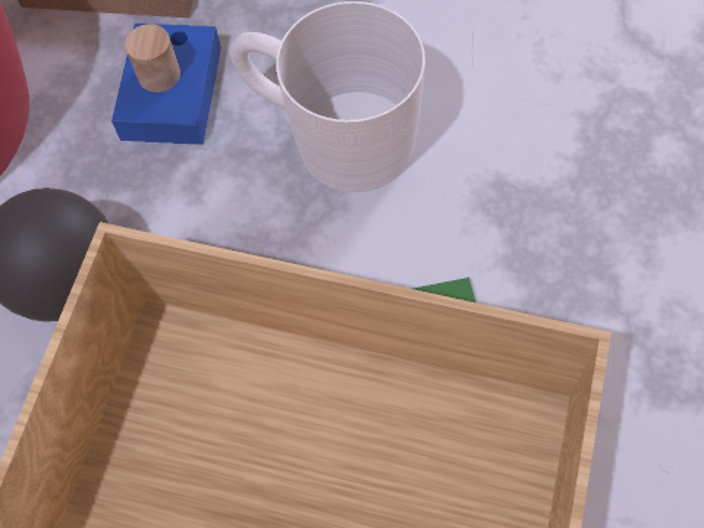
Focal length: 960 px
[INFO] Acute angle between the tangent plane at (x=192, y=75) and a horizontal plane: 0 deg
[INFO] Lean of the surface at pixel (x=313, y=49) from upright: 3 deg
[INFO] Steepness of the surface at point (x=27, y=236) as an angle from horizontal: 11 deg
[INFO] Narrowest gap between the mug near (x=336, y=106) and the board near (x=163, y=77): 0.023 metres
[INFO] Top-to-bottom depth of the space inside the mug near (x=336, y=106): 0.070 metres
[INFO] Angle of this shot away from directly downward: 26 deg
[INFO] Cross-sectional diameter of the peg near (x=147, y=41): 0.024 metres
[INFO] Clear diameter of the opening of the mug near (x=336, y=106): 0.071 metres
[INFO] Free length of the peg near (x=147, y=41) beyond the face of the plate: 0.029 metres
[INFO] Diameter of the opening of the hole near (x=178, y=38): 0.010 metres
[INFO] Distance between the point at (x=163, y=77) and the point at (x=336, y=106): 0.097 metres
